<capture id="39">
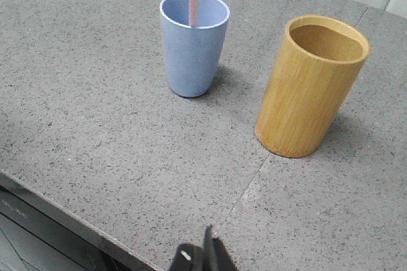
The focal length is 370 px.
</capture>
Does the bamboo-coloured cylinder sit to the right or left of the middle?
Right
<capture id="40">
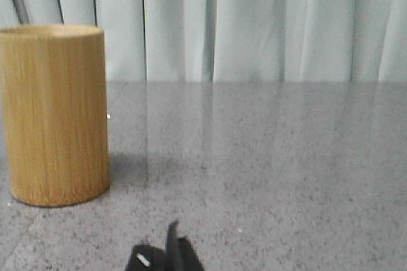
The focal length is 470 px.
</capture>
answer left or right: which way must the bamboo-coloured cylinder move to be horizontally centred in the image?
Right
